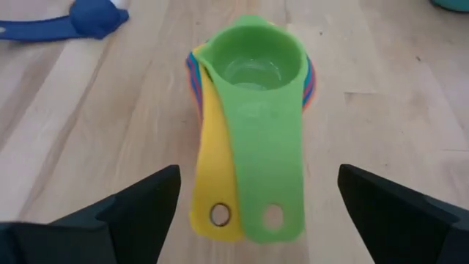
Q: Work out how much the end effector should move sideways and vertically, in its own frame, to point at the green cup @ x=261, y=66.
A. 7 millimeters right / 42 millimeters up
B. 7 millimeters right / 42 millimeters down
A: A.
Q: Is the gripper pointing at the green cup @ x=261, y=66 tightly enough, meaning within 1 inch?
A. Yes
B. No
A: B.
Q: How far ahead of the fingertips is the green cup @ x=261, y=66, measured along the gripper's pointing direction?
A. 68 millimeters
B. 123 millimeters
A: A.
